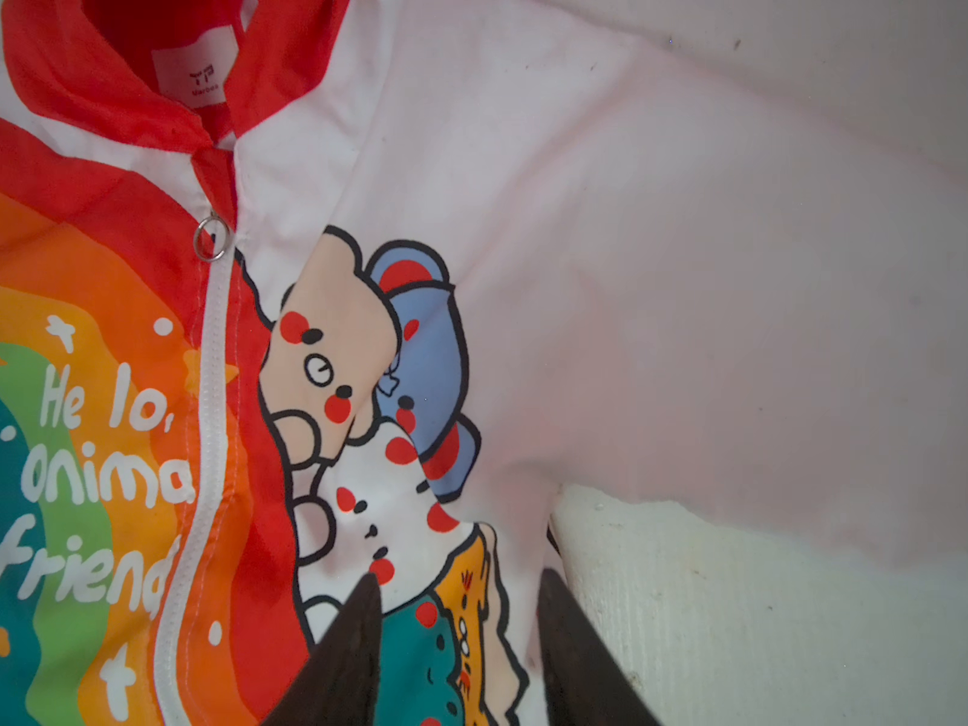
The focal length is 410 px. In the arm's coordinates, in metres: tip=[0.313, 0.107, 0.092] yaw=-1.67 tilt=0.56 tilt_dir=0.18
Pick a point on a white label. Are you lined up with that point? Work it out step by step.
White label: pixel (193, 69)
Going straight down, the gripper lands at: (499, 508)
Error right in the picture ≈ -0.139 m
Error up in the picture ≈ 0.182 m
Picture right, in the arm's axes = (cos(yaw), sin(yaw)) = (cos(-1.67), sin(-1.67)) = (-0.099, -0.995)
Picture up, in the arm's axes = (-sin(yaw), cos(yaw)) = (0.995, -0.099)
Move = error right · picture right + error up · picture up = -0.139 · (-0.099, -0.995) + 0.182 · (0.995, -0.099) = (0.195, 0.120) m
Target = tip + move = (0.313, 0.107) + (0.195, 0.120) = (0.508, 0.227) m
Distance to move = √(0.195² + 0.120²) = 0.229 m
Lined up (within 0.02 m)? 0.229 ≥ 0.02, so no
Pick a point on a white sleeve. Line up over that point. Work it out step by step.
White sleeve: pixel (766, 321)
Going straight down, the gripper lands at: (499, 508)
Error right in the picture ≈ 0.104 m
Error up in the picture ≈ 0.072 m
Picture right, in the arm's axes = (cos(yaw), sin(yaw)) = (cos(-1.67), sin(-1.67)) = (-0.099, -0.995)
Picture up, in the arm's axes = (-sin(yaw), cos(yaw)) = (0.995, -0.099)
Move = error right · picture right + error up · picture up = 0.104 · (-0.099, -0.995) + 0.072 · (0.995, -0.099) = (0.061, -0.111) m
Target = tip + move = (0.313, 0.107) + (0.061, -0.111) = (0.374, -0.004) m
Distance to move = √(0.061² + (-0.111)²) = 0.127 m
Already lined up (within 0.02 m)? 0.127 ≥ 0.02, so no
